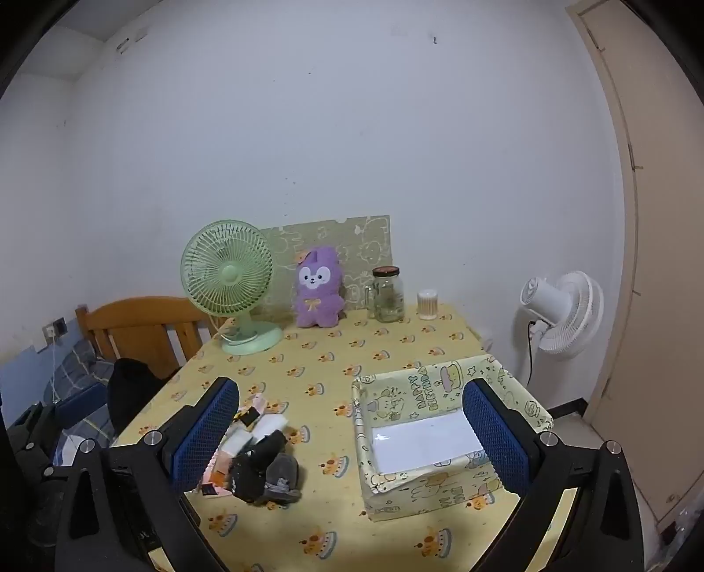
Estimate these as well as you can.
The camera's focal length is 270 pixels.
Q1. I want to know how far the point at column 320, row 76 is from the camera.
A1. The distance from the camera to the point at column 320, row 76 is 600 mm.

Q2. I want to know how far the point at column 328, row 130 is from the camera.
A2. The distance from the camera to the point at column 328, row 130 is 664 mm.

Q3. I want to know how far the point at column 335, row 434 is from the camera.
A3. The distance from the camera to the point at column 335, row 434 is 358 mm.

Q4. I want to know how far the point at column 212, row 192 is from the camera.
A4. The distance from the camera to the point at column 212, row 192 is 724 mm.

